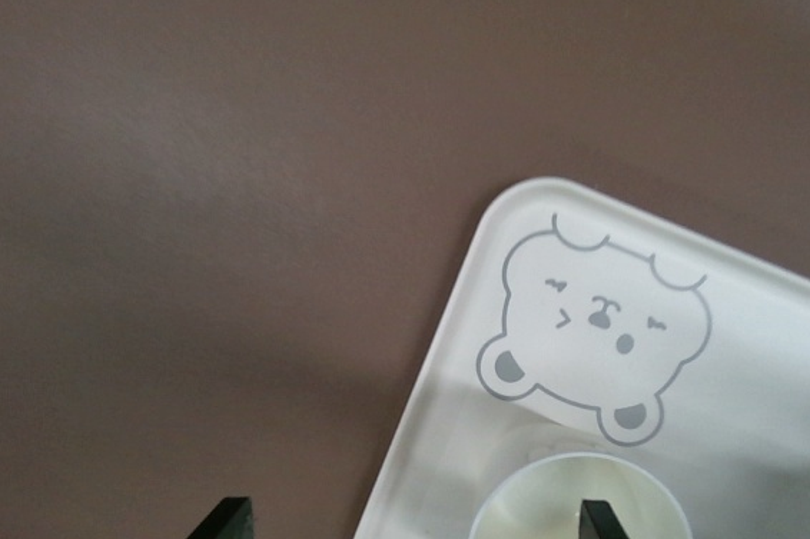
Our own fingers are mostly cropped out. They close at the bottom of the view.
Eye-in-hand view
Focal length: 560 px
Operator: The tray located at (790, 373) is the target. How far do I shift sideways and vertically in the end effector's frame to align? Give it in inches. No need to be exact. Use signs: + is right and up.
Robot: [+7, +1]
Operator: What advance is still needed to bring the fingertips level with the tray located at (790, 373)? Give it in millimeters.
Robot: 103
